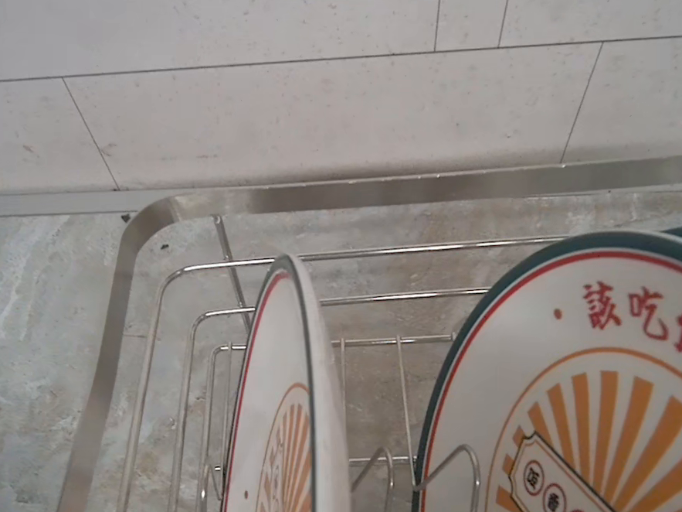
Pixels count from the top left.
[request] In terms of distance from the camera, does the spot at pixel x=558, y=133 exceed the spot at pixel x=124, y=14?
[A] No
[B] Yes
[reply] [B]
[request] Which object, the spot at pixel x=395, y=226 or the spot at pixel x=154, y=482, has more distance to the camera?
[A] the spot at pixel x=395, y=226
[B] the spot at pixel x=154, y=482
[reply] [A]
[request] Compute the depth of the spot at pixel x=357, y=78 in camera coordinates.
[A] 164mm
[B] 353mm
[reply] [B]
